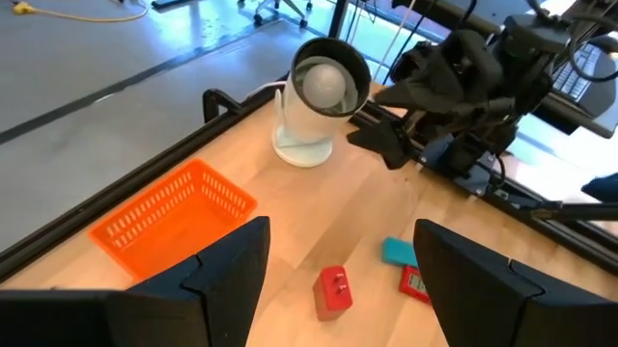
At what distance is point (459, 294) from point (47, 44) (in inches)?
102.95

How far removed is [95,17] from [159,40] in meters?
0.495

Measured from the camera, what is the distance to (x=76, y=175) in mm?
1384

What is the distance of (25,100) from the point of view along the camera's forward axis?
1.599 meters

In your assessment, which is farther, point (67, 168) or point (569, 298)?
point (67, 168)

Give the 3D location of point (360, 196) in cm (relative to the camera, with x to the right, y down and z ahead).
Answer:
(7.9, 3.2, 50.9)

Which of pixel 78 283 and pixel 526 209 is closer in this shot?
pixel 78 283

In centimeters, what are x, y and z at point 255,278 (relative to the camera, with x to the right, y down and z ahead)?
(-1.6, 2.9, 8.9)

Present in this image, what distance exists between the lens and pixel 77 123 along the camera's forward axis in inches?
61.87

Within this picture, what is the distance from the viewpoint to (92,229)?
1.077 ft

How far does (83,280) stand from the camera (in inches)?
13.71

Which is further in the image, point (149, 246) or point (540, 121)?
point (540, 121)

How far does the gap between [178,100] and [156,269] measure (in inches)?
66.44

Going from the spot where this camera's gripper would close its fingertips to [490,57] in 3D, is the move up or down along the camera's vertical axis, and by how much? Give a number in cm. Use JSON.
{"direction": "up", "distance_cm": 12.7}

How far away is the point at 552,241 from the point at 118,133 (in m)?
1.788

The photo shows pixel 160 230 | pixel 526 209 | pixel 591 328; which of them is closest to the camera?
pixel 591 328

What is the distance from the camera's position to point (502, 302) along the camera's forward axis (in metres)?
0.063

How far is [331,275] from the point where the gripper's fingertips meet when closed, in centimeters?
26.1

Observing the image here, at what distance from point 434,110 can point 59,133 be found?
1.822 meters

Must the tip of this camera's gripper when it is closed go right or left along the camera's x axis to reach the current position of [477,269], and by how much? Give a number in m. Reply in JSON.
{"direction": "right", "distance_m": 0.028}

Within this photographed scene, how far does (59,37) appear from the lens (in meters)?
1.984

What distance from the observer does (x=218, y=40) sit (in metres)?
2.340

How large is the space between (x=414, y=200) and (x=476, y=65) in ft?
0.946

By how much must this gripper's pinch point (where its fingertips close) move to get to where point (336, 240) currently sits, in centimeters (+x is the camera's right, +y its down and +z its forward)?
(2.5, 7.2, 33.8)

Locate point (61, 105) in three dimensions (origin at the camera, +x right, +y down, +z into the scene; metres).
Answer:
(-1.321, -0.376, 1.630)

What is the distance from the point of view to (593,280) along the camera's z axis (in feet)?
1.620

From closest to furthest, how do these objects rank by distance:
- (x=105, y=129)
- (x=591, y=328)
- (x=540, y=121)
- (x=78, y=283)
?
(x=591, y=328) → (x=78, y=283) → (x=540, y=121) → (x=105, y=129)
